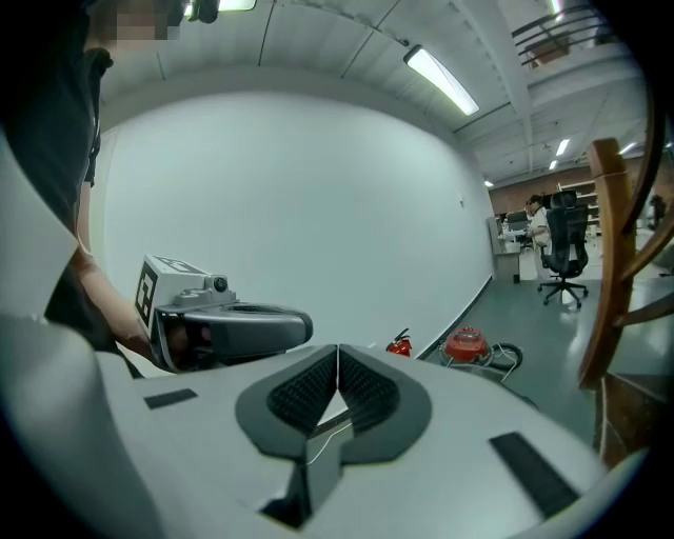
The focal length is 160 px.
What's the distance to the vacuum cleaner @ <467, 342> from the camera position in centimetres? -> 65.6 centimetres
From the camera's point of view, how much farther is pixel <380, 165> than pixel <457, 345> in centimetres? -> 34.3 centimetres
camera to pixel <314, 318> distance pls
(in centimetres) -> 77.2 centimetres
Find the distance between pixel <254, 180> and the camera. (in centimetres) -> 67.1 centimetres
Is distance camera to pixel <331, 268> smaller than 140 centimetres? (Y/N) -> Y
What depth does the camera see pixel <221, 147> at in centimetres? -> 59.1 centimetres
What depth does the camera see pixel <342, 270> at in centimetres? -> 84.8 centimetres
